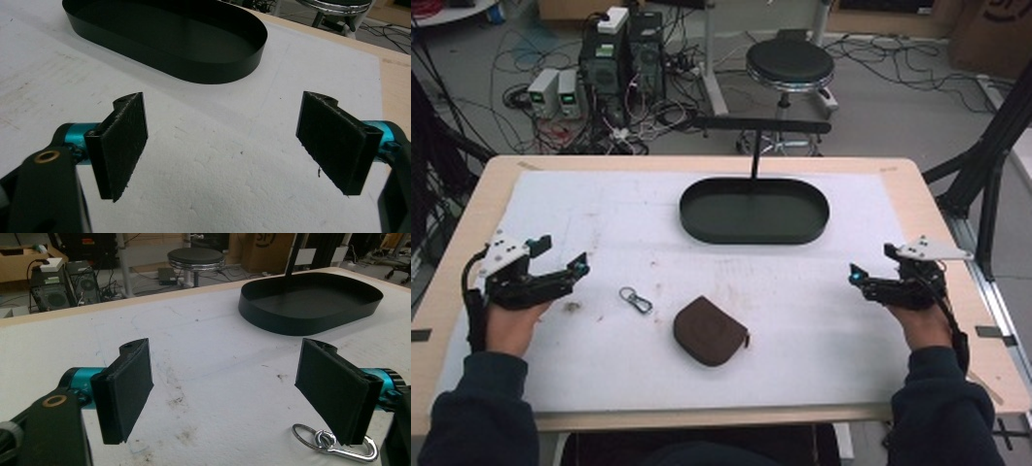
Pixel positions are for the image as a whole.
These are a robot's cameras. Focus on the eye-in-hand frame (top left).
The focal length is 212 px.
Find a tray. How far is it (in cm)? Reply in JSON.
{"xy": [203, 68], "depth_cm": 22.5}
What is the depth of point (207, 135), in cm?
19.5
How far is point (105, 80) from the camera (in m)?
0.234
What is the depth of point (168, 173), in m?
0.168
